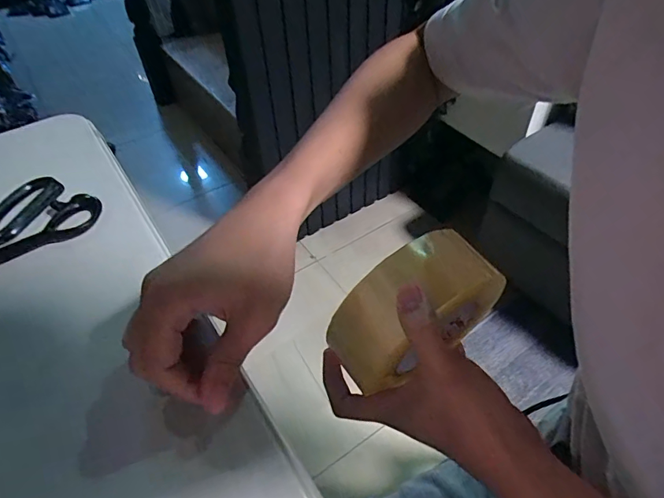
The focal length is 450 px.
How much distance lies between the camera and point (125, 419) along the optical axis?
280 mm

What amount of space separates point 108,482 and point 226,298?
5.02 inches

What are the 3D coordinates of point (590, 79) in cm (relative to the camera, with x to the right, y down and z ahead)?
(14.9, -9.8, 25.7)

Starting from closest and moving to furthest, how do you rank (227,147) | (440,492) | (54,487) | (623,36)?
1. (623,36)
2. (54,487)
3. (440,492)
4. (227,147)

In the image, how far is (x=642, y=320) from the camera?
0.24m

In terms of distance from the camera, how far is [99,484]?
0.26 m

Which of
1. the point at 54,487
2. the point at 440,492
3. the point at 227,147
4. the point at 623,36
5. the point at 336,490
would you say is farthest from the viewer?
the point at 227,147

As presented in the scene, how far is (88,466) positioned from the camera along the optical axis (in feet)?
0.87

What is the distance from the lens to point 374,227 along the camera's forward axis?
4.652ft

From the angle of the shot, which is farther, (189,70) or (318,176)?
(189,70)

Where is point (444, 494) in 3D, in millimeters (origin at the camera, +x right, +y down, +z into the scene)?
(104, 229, 415)

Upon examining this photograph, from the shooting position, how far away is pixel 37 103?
6.464ft

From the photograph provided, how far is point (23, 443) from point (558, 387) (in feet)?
3.55

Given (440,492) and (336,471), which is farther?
(336,471)

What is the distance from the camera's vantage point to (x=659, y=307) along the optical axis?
0.23 meters

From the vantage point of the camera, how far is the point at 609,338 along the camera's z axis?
0.27 m

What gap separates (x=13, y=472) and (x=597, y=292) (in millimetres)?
368

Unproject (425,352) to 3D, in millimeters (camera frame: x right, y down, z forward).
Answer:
(54, 60, 257)

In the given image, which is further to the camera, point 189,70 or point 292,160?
point 189,70

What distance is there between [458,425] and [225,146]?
4.729 ft

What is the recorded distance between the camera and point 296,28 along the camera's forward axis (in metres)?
0.94

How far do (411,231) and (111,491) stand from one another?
51.22 inches

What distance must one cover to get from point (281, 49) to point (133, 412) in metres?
0.83
